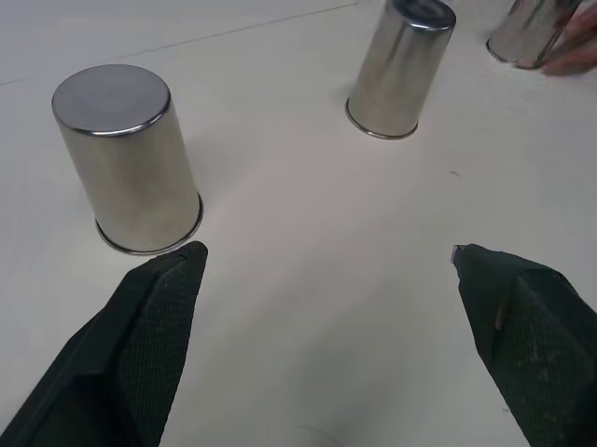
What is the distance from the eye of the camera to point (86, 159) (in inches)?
6.03

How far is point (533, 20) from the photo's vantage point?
0.329 m

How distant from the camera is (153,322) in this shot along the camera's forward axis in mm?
68

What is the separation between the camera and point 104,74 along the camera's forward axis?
15.5 centimetres

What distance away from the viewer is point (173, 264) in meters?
0.083

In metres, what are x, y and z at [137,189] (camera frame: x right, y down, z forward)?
(-0.074, -0.016, 0.169)

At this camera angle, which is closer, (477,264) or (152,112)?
(477,264)

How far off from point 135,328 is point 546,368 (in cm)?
7.2

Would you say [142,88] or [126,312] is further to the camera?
[142,88]

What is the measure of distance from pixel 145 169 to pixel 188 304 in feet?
0.309

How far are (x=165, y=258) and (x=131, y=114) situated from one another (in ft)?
0.286

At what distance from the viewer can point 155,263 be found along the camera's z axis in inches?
3.28

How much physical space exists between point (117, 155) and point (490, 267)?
0.467 feet

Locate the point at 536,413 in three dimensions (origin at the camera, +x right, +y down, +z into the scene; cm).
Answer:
(4.4, 3.5, 6.7)

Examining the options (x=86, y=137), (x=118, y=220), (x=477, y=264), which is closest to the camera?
(x=477, y=264)

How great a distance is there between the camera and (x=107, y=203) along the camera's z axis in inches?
6.83

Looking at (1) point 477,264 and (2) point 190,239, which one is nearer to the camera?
(1) point 477,264

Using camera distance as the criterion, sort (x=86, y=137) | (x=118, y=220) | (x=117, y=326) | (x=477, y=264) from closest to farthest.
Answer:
(x=117, y=326) → (x=477, y=264) → (x=86, y=137) → (x=118, y=220)

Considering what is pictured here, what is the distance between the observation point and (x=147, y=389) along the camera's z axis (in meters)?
0.066

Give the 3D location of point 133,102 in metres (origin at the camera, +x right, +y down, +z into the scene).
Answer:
(-0.068, -0.051, 0.151)

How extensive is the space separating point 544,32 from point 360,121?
0.701 feet

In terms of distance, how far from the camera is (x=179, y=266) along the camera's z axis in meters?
0.084

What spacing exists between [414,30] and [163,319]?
219 millimetres
